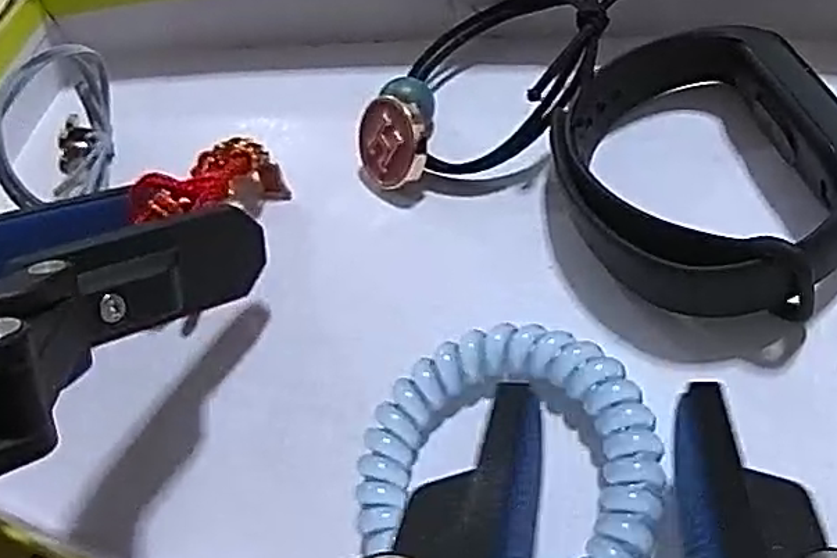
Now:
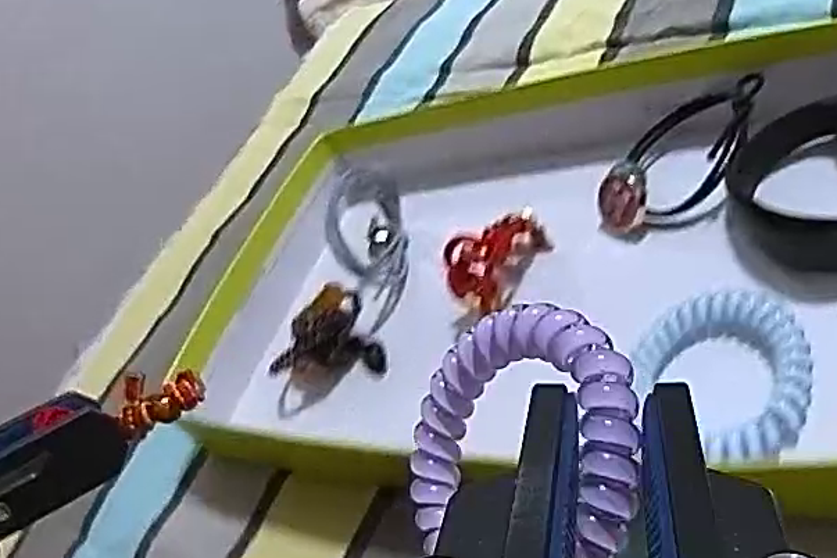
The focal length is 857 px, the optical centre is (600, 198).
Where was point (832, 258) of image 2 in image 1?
[710, 297]
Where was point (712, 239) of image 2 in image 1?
[521, 223]
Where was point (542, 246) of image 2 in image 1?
[273, 191]
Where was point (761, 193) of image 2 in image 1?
[601, 161]
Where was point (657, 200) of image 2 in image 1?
[445, 145]
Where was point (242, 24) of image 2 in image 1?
out of view
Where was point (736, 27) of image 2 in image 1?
out of view
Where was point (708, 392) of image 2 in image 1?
hidden
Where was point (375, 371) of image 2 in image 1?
hidden
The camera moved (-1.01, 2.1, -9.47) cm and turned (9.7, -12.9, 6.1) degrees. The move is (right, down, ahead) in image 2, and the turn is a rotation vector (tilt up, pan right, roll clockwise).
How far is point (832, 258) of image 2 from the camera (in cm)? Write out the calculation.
Match in image 1: (710, 297)
Lens distortion: small
With the camera's turn undone = (710, 297) rotated by (-9.7, 12.9, -6.1) degrees = (943, 435)
Disparity in y = 435 - 258 = 177 px
Pixels from centre = 435 - 198 = 237 px
Depth = (focal length * move down - pixels from centre * move ahead) / disparity = (857 * 2.1 - 237 * (-9.47)) / 177 = (1799.7 - (-2244.39)) / 177 = 4044.09 / 177 = 22.8 cm
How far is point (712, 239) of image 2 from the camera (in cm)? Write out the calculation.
Match in image 1: (521, 223)
Lens distortion: small
With the camera's turn undone = (521, 223) rotated by (-9.7, 12.9, -6.1) degrees = (726, 369)
Disparity in y = 369 - 239 = 130 px
Pixels from centre = 369 - 198 = 171 px
Depth = (focal length * move down - pixels from centre * move ahead) / disparity = (857 * 2.1 - 171 * (-9.47)) / 130 = (1799.7 - (-1619.37)) / 130 = 3419.07 / 130 = 26.3 cm
